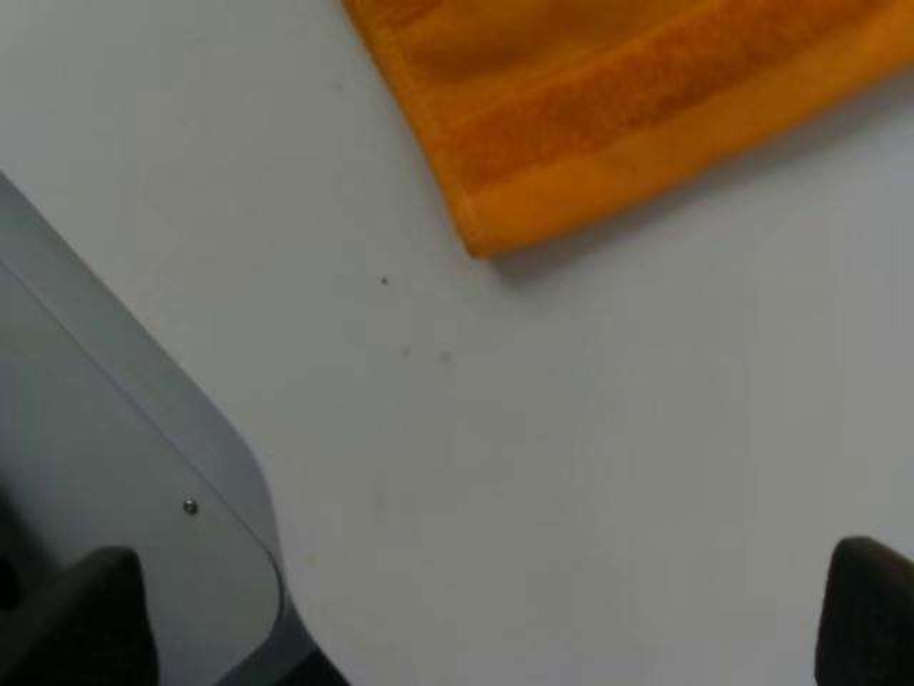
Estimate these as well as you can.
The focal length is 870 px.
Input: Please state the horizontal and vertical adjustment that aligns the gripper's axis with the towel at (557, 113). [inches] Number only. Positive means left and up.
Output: -1.1, 1.7
